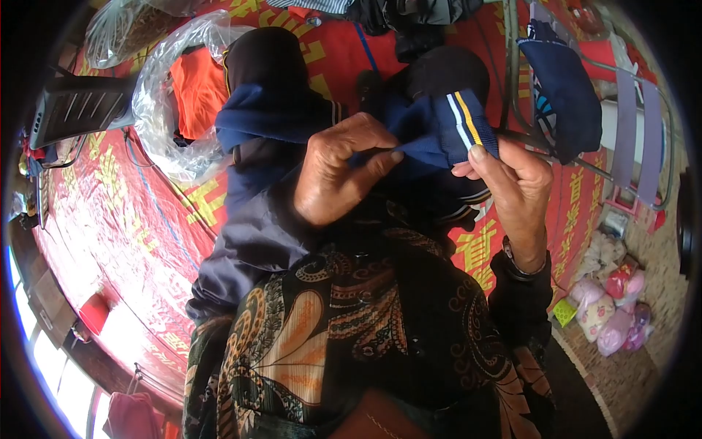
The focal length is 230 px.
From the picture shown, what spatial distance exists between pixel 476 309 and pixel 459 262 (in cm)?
92.2

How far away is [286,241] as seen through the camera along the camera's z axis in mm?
201

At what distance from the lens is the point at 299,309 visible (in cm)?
17.6

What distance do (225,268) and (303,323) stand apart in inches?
4.93

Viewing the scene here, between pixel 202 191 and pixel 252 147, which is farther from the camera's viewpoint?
pixel 202 191

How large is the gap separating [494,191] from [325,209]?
0.15 m

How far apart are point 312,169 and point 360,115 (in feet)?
0.22

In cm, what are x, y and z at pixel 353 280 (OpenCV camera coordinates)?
(-0.1, 5.2, 19.9)

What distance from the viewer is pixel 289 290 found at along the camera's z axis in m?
0.19

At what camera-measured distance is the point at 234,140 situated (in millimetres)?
262

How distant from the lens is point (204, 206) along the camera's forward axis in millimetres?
722

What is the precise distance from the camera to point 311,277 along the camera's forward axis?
20.3 cm

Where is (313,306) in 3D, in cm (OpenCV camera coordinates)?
(-3.5, 7.1, 17.8)

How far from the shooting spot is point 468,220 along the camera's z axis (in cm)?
31.3

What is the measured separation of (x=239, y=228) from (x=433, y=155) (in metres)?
0.20

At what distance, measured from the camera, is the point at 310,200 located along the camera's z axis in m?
0.19

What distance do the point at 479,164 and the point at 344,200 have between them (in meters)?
0.12

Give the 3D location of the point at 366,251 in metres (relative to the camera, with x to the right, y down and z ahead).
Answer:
(0.013, 0.030, 0.230)

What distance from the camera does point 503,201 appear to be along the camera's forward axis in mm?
160
